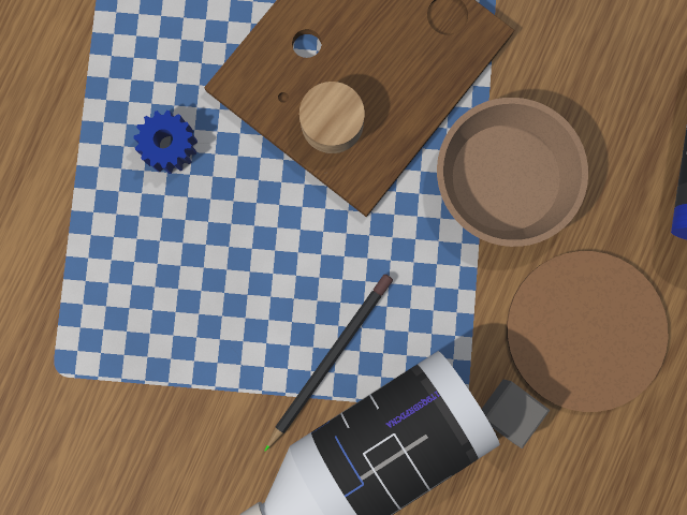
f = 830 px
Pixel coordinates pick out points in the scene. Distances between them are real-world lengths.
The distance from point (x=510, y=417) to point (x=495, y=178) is 15 centimetres.
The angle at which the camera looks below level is 85°.
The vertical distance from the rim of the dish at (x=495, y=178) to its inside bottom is 2 centimetres.
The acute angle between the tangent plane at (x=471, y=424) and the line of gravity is 74°.
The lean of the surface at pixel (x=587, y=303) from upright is 90°.
